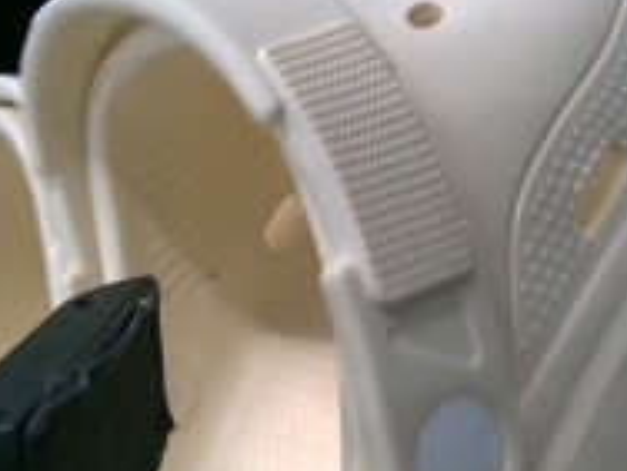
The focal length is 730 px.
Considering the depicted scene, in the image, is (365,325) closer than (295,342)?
Yes

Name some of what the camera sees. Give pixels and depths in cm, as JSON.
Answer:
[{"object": "clog", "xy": [501, 258], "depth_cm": 10.6}]

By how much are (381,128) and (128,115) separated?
6.9 centimetres

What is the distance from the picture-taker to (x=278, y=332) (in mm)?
170

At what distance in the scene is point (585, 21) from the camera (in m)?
0.12

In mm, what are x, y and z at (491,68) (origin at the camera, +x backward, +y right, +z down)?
(-117, 29, -27)

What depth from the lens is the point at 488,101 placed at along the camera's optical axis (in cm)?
11.3

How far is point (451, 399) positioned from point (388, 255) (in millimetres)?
21

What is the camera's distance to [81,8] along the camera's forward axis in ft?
0.44

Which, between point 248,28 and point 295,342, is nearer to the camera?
point 248,28

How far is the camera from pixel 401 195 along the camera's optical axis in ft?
0.31

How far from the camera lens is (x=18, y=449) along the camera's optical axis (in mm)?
65

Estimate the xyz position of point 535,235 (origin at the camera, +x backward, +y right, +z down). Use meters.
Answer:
(-0.111, 0.035, 0.000)

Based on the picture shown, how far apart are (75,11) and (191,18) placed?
1.37 inches

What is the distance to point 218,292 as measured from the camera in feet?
0.55

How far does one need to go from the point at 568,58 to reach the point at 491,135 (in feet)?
0.07

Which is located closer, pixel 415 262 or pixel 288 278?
pixel 415 262

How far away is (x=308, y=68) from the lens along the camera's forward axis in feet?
0.33
